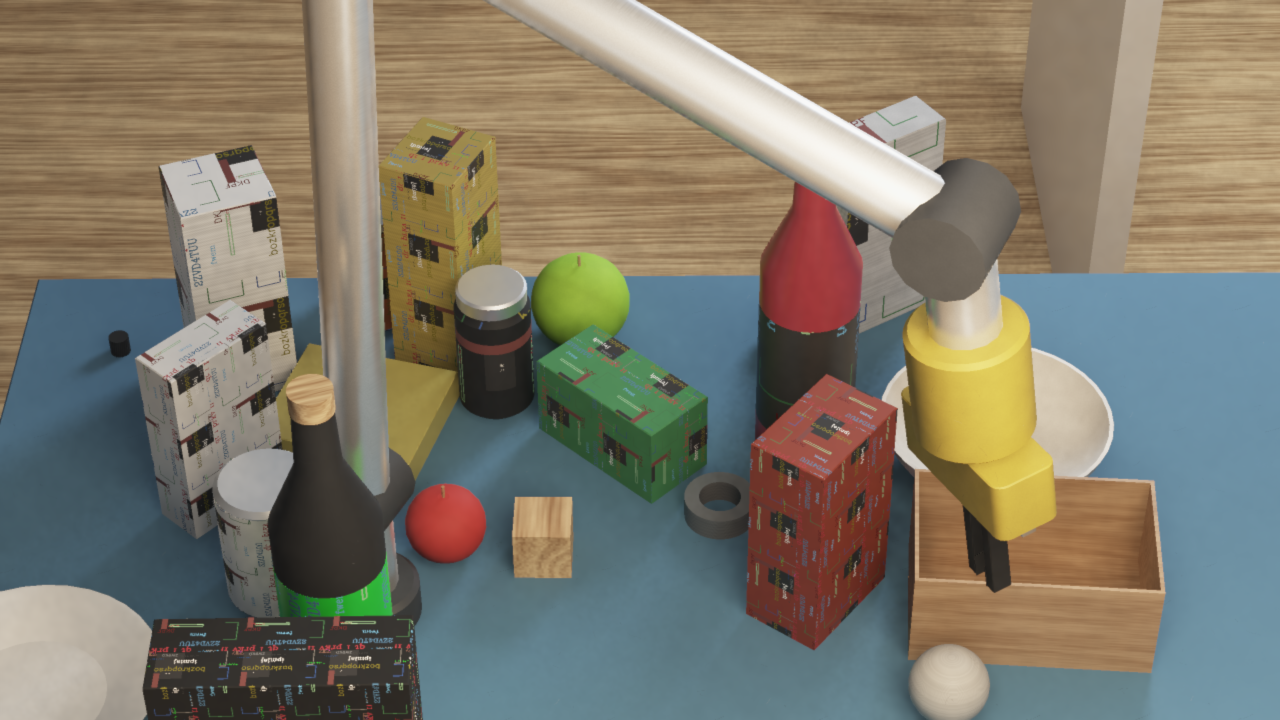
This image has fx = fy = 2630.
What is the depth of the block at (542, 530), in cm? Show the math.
Actual size ≈ 5.9 cm
Edge pixels: (542, 497), (542, 577)
Apparent size = 577 − 497 = 80 px
Distance = focal length × actual size / apparent size = 2630 × 5.9 / 80 = 194.0 cm
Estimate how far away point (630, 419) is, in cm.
198.4
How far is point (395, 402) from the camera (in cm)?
206.9
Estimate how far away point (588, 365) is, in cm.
203.1
